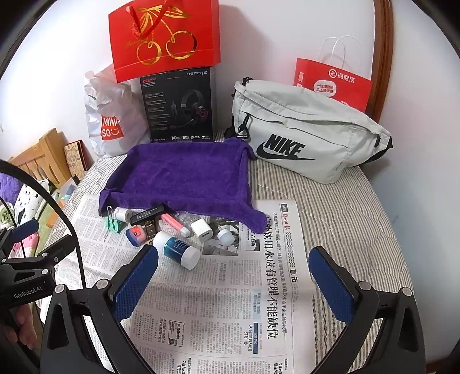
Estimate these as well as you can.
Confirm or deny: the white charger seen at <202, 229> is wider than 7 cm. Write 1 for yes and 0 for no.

0

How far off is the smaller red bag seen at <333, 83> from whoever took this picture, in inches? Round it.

14 in

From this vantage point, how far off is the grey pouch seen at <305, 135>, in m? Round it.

0.35 m

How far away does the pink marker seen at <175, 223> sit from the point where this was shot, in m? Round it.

0.30 m

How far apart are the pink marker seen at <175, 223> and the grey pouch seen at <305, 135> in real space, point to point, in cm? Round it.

32 cm

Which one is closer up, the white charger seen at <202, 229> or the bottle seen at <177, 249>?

the bottle

